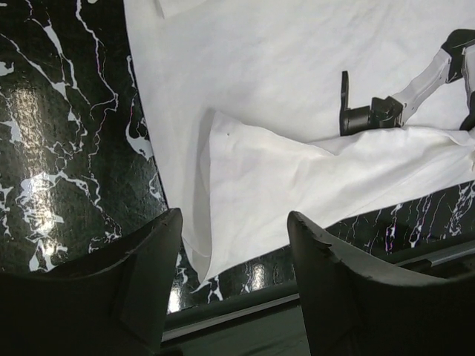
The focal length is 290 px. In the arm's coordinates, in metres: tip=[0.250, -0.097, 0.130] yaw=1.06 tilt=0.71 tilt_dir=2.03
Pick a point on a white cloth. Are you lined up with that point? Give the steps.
White cloth: at (263, 62)
Where the gripper would land if it went straight down: (176, 165)
Offset right in the picture ≈ 0.080 m
Offset up in the picture ≈ 0.088 m
Picture right, in the arm's axes = (cos(yaw), sin(yaw)) = (cos(1.06), sin(1.06)) = (0.489, 0.872)
Picture up, in the arm's axes = (-sin(yaw), cos(yaw)) = (-0.872, 0.489)
Move = offset right * picture right + offset up * picture up = 0.080 * (0.489, 0.872) + 0.088 * (-0.872, 0.489) = (-0.038, 0.113) m
Target = tip + move = (0.250, -0.097) + (-0.038, 0.113) = (0.212, 0.016) m
Distance to move = sqrt((-0.038)^2 + 0.113^2) = 0.119 m
Lined up (within 0.02 m)? 0.119 >= 0.02, so no
